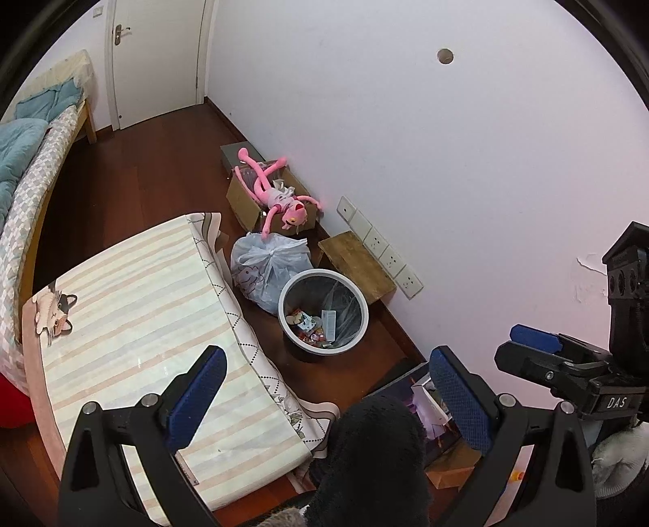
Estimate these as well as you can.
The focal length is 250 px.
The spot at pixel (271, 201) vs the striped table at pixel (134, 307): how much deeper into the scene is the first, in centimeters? The spot at pixel (271, 201) sits 55.9 cm further back.
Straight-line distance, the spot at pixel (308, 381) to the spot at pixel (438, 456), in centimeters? About 60.6 cm.
